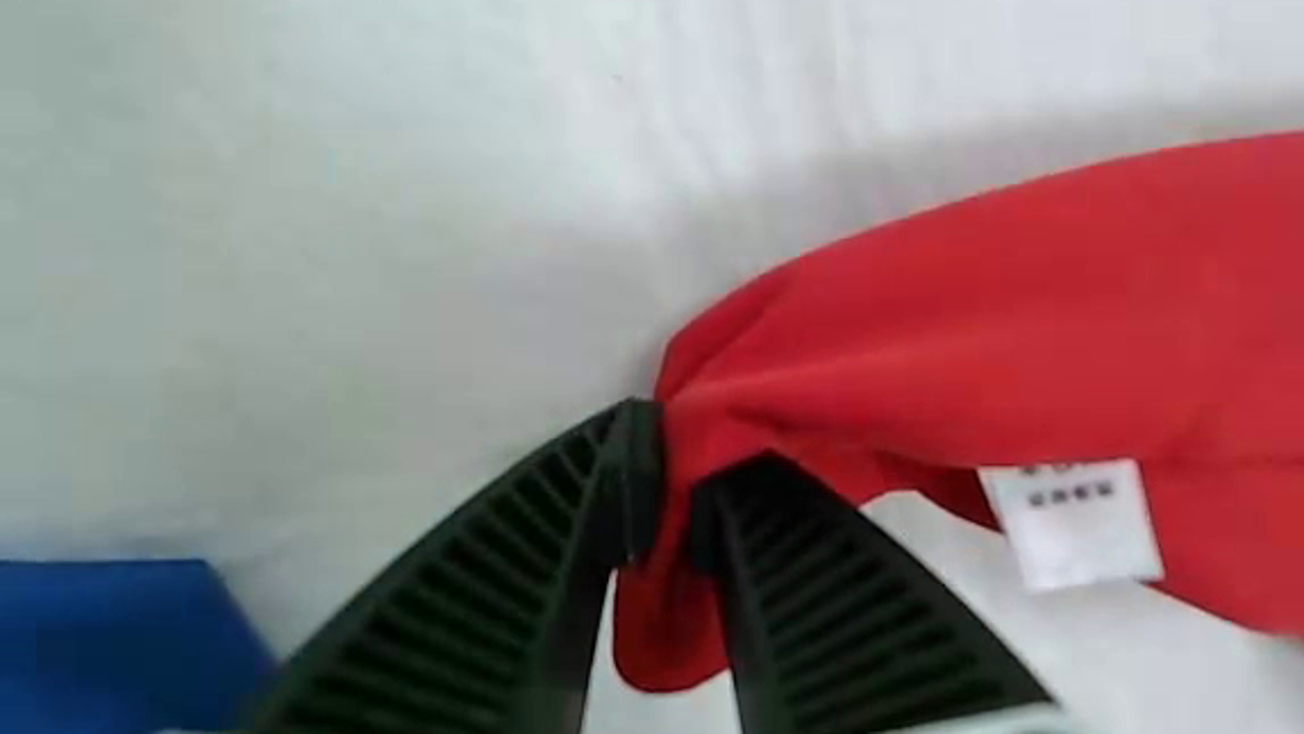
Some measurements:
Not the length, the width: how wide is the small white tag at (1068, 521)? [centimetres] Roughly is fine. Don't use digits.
two centimetres
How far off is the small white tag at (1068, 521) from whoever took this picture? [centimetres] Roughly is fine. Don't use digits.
thirteen centimetres
